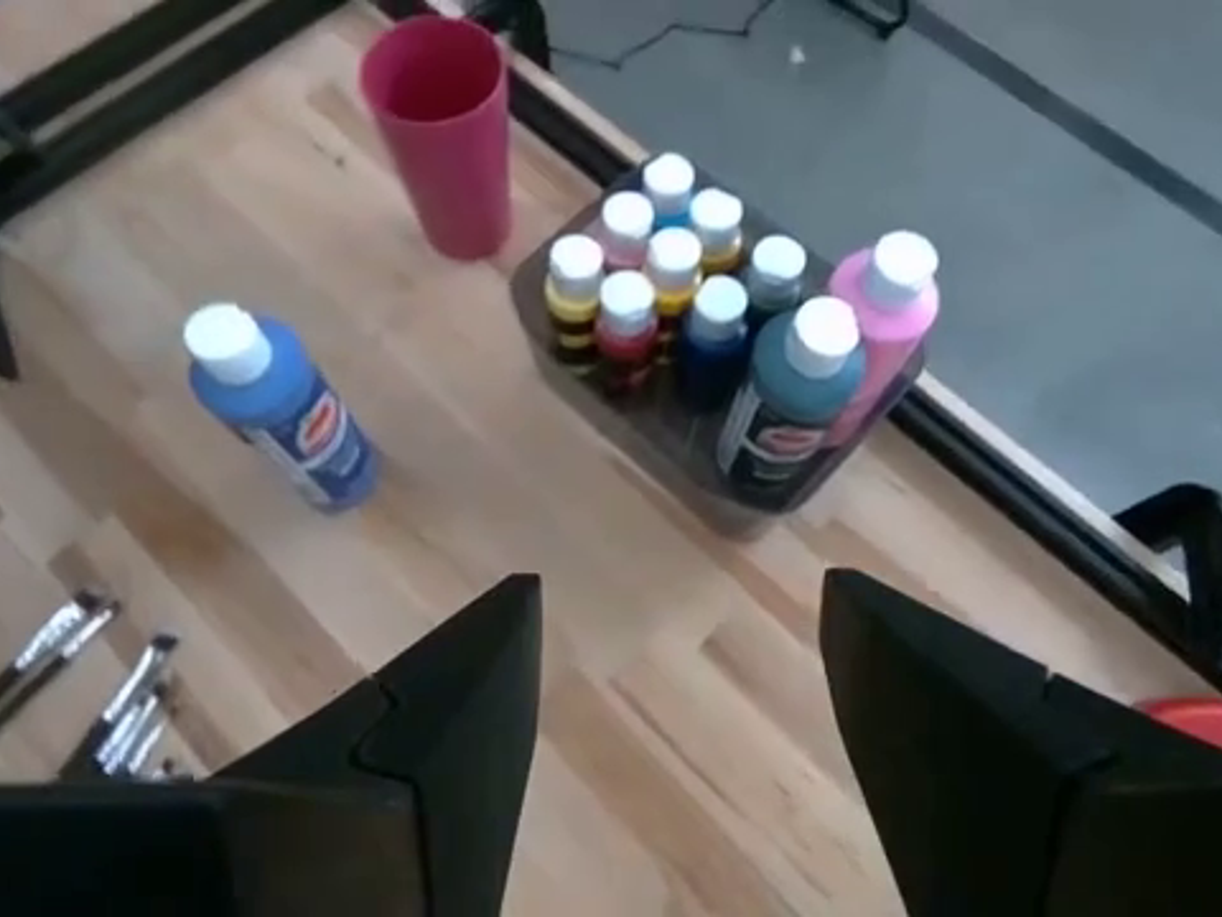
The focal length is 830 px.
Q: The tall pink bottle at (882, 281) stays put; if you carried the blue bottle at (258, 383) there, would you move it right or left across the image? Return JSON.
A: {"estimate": "right"}
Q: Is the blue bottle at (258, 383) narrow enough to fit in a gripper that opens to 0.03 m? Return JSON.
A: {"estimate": false}
